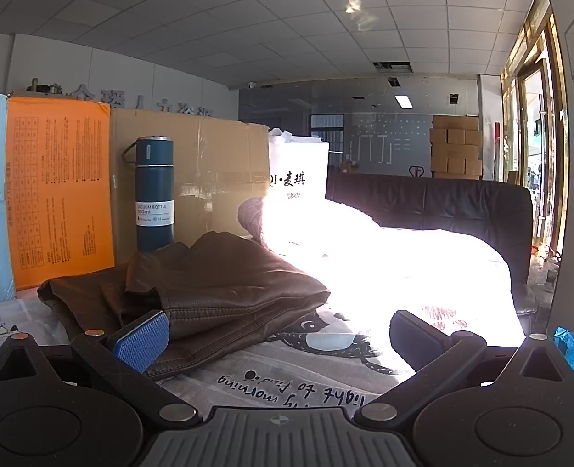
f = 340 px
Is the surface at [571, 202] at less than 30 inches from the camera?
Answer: No
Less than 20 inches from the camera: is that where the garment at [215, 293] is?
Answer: Yes
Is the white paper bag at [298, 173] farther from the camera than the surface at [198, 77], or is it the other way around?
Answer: The surface at [198, 77]
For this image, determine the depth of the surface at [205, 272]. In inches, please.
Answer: 14.0 inches
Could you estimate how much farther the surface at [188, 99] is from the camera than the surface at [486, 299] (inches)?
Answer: 181.0 inches
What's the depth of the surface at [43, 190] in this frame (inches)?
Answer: 16.0 inches
